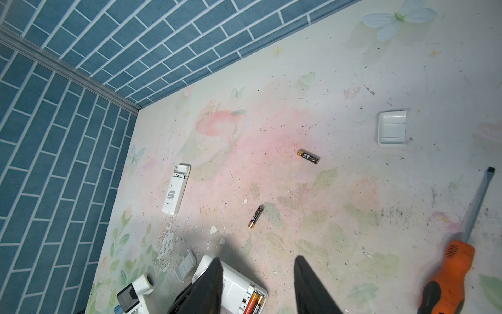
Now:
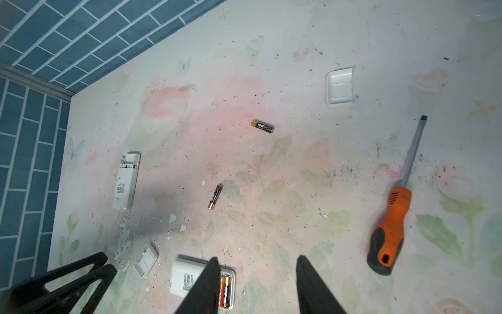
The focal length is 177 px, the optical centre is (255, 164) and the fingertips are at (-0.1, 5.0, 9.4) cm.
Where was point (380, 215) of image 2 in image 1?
[434, 267]
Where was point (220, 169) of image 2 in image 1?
[263, 191]
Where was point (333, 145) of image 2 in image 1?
[381, 185]
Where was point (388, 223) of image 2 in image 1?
[444, 279]
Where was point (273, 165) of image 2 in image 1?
[315, 195]
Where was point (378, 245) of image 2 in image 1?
[433, 301]
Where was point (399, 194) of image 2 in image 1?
[460, 249]
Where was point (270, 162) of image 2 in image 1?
[313, 192]
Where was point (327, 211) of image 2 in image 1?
[372, 252]
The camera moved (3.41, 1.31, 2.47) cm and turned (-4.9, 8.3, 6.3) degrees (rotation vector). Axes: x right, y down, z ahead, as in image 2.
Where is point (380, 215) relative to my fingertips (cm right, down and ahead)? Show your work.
In image 1: (434, 267)
Lens distortion: small, but non-square pixels can throw off triangulation
Depth ≈ 23.9 cm
Right of the camera ≈ 16.8 cm
Down from the camera ≈ 6.4 cm
From the fingertips = (right, down, depth) - fingertips = (16.8, 6.4, 23.9) - (-0.1, 5.0, 9.4) = (16.9, 1.4, 14.5) cm
Between the fingers? no
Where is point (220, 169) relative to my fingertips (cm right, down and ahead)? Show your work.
In image 1: (263, 191)
Lens distortion: small
Without the rotation = (263, 191) rotated by (4.9, -8.3, -6.3) degrees = (239, 176)
Disparity in x = 239 - 220 = 19 px
Pixels from centre = 239 - 255 = -16 px
Depth = (focal length × move right - pixels from centre × move ahead) / disparity = (177 × 3.41 - (-16) × 2.47) / 19 = (603.57 - (-39.52)) / 19 = 643.09 / 19 = 33.8 cm
Right of the camera = (x - centre x) × depth / focal length = (220 - 255) × 33.8 / 177 = -6.7 cm
Down from the camera = (y - centre y) × depth / focal length = (169 - 164) × 33.8 / 177 = 1.0 cm
From the fingertips = (right, down, depth) - fingertips = (-6.7, 1.0, 33.8) - (-0.1, 5.0, 9.4) = (-6.6, -4.0, 24.4) cm
Between the fingers? no
